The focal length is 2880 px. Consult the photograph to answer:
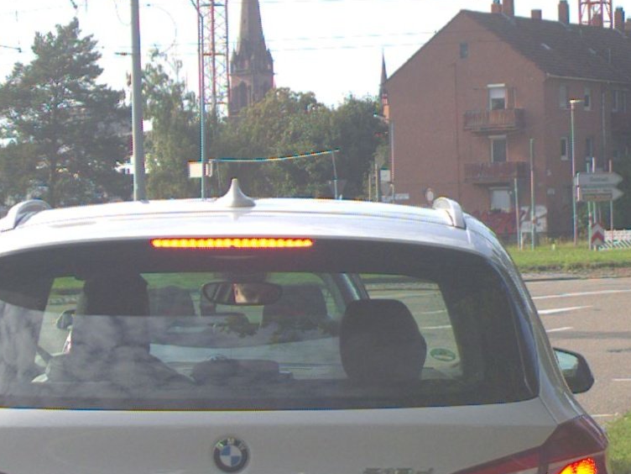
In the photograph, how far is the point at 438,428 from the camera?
5.83 m

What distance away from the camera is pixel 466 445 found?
587 centimetres

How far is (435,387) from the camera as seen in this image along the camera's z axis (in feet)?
19.5

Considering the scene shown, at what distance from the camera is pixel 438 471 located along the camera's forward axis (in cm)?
584

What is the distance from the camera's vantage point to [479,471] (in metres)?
5.87
